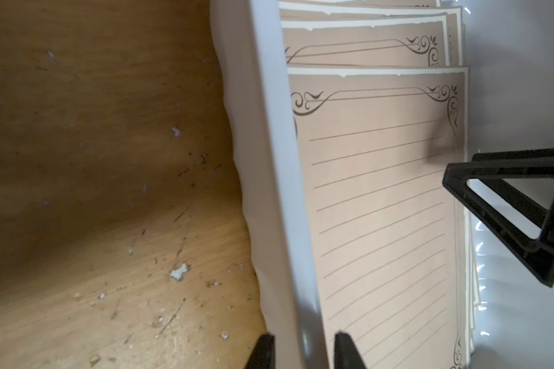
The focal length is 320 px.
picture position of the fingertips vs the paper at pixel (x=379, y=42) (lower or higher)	lower
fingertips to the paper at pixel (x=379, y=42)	15.6 centimeters
